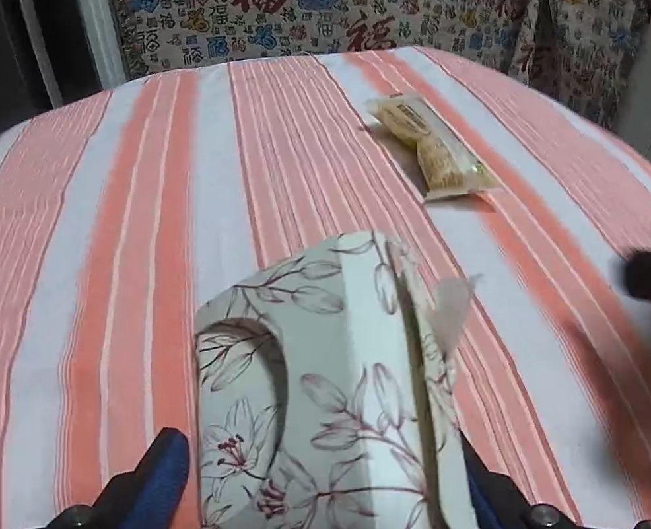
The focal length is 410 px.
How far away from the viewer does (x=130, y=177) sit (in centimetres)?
21.5

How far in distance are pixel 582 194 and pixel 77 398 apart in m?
0.28

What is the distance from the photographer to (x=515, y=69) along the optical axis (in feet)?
2.86

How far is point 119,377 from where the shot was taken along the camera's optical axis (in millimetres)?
130

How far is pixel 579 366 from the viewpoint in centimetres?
13.5

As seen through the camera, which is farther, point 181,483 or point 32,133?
point 32,133

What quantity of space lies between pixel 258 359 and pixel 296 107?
0.20 m

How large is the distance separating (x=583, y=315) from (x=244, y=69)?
1.047 ft

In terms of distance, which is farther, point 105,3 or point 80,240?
point 105,3

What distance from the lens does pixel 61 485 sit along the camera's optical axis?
100mm

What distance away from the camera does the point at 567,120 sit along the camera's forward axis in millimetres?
290

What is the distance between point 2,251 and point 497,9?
3.555 feet

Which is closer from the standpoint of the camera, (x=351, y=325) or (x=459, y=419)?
(x=351, y=325)

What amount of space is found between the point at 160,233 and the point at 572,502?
0.663 ft

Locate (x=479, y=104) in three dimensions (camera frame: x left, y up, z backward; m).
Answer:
(-0.121, 0.130, -0.290)

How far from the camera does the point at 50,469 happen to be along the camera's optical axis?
0.338 ft

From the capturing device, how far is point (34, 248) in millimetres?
177

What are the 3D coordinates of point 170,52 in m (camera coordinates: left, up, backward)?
(0.323, 0.470, -0.752)

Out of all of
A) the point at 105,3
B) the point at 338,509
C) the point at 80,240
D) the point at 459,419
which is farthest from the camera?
the point at 105,3

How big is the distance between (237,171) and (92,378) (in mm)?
132

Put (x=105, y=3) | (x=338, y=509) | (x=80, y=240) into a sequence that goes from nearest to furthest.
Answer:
(x=338, y=509) < (x=80, y=240) < (x=105, y=3)

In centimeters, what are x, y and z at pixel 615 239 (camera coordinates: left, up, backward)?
(-16.4, 2.1, -19.0)

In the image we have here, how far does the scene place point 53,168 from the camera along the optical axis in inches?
9.03
